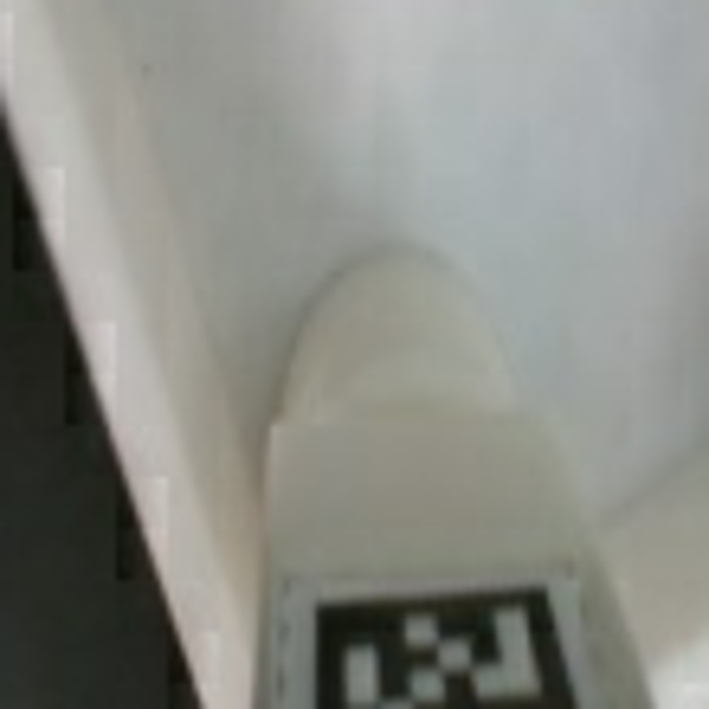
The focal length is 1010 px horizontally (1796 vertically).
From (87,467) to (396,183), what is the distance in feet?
0.16

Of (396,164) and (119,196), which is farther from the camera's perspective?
(396,164)

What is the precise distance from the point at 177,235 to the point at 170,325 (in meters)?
0.02

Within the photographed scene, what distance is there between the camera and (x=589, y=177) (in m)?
0.14

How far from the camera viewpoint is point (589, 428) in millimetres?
147

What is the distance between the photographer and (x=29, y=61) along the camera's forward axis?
107 millimetres

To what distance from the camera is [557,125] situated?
0.14 m

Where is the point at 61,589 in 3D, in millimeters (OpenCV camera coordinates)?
(-42, 19, 148)

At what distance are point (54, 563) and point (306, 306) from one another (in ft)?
0.14

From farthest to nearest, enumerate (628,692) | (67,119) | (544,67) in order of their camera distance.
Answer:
(544,67)
(67,119)
(628,692)

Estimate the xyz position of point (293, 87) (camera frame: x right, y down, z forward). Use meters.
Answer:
(-0.008, -0.020, 0.136)

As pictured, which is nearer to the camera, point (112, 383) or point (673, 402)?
point (112, 383)

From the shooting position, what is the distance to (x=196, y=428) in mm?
123

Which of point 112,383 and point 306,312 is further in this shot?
point 306,312

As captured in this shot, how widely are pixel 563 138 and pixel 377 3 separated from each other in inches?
1.09

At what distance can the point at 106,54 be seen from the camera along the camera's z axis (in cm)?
13.0

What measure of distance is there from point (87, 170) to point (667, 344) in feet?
0.27

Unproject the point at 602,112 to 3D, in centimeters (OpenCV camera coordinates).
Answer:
(3.4, -1.9, 13.9)

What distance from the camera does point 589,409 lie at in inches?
5.76

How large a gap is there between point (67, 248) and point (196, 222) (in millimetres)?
30

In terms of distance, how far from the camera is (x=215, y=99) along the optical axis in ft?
0.45

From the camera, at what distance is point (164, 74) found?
5.30 inches

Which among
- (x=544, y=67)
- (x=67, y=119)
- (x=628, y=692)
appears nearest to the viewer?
(x=628, y=692)
